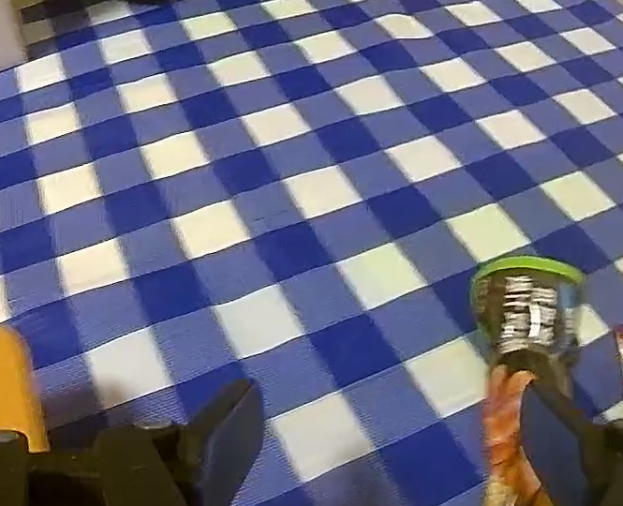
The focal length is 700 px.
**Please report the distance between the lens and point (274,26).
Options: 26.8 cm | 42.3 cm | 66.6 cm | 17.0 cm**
42.3 cm

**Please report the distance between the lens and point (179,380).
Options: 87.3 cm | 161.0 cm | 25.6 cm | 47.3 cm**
25.6 cm

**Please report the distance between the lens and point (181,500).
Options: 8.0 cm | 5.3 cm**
8.0 cm

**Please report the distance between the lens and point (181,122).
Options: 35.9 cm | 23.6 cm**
35.9 cm

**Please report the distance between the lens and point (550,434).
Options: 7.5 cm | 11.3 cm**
11.3 cm

